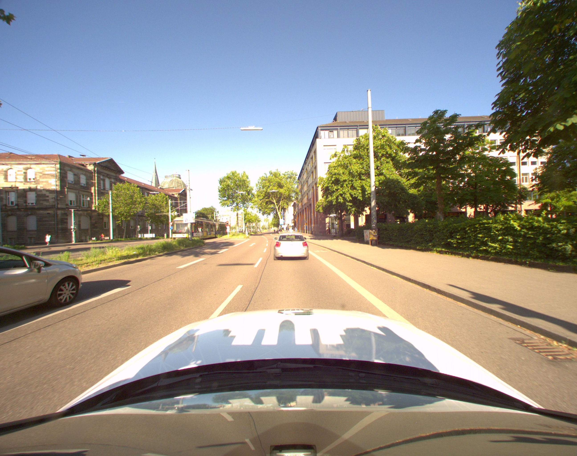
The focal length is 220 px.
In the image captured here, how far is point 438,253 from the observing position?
10.2 meters

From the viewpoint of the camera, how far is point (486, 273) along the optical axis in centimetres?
622

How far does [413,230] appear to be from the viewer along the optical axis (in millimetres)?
12782

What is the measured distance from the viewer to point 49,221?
40557 millimetres

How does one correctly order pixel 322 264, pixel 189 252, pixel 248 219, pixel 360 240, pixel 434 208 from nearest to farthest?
pixel 322 264 < pixel 189 252 < pixel 360 240 < pixel 434 208 < pixel 248 219

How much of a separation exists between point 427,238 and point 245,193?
4132 centimetres

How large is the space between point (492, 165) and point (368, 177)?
13.0 meters

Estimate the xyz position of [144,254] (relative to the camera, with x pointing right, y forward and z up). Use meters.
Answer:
(-8.77, 12.76, -1.62)

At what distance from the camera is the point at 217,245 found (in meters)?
21.7

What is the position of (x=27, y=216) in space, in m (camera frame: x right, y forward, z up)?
(-49.65, 40.39, 1.94)

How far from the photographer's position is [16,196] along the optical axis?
132ft

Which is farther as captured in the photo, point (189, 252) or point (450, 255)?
point (189, 252)

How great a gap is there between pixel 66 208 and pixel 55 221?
2.99 m

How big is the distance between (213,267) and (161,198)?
6002 centimetres

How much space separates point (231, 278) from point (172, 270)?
3.03 metres

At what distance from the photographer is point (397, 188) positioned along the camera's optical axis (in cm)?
1794

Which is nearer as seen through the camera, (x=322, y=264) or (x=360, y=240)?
(x=322, y=264)

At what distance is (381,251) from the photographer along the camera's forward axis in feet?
41.2

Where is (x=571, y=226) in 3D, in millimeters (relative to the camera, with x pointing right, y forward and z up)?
(7758, 5991, 17)

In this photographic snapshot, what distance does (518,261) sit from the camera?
7.10 m

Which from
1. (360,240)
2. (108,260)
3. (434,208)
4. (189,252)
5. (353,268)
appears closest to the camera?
(353,268)

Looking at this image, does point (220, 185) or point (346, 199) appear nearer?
point (346, 199)

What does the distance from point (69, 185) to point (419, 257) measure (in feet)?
198
